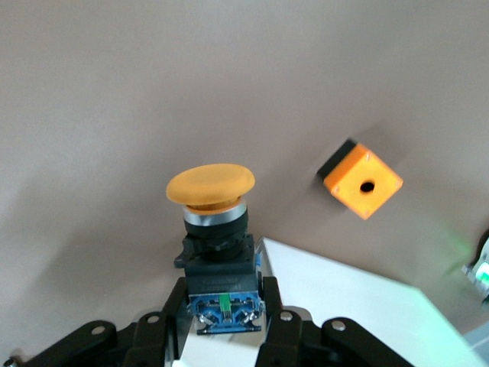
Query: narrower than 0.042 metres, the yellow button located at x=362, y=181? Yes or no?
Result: no
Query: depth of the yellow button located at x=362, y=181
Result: approximately 0.402 metres
